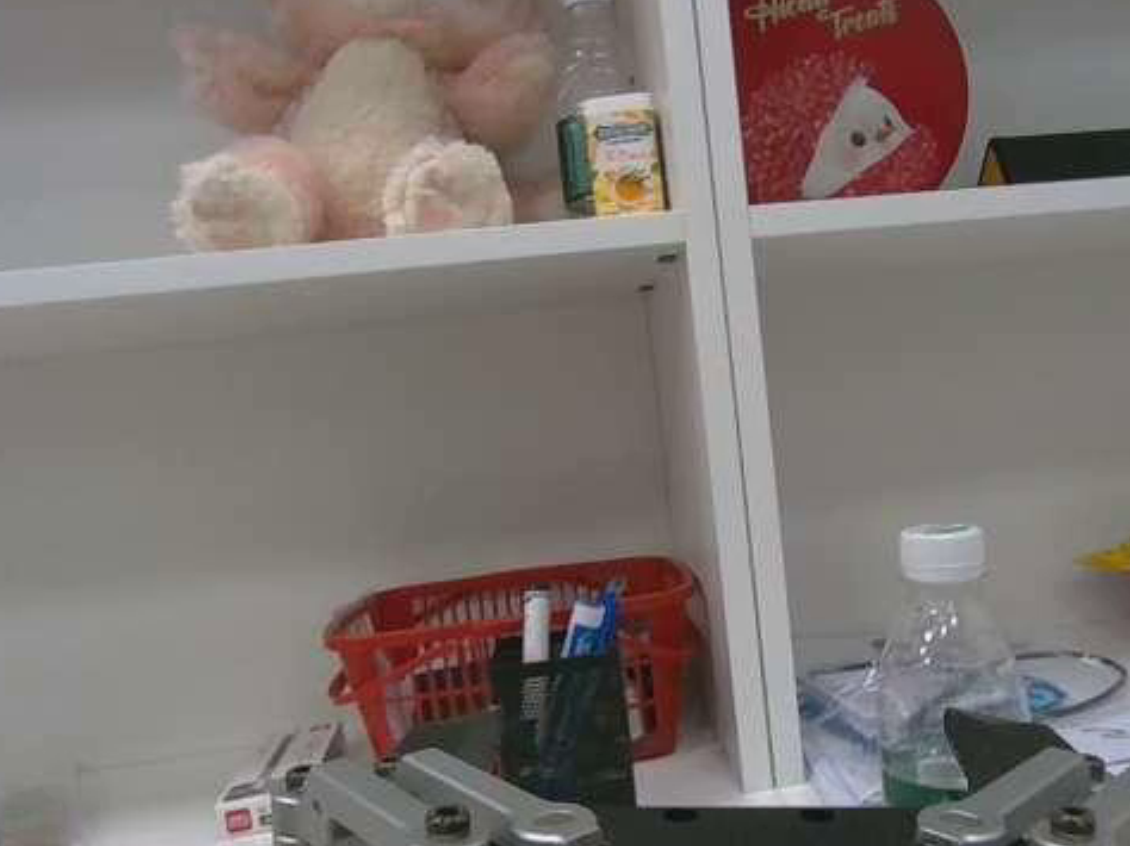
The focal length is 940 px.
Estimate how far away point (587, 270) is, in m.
0.59
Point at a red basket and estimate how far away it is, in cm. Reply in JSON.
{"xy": [413, 647], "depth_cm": 59.6}
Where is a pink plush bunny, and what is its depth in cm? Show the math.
Position in the image: (408, 75)
Endpoints: (191, 91), (549, 91)
Span in the image = 549 − 191 = 358 px
Physical span ≈ 23.3 cm
Distance = focal length × physical span ÷ span in the image = 940 × 23.3 ÷ 358 = 61.2 cm
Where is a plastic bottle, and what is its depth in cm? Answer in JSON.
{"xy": [947, 658], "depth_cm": 35.8}
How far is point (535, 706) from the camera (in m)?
0.51
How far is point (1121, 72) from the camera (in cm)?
79.6
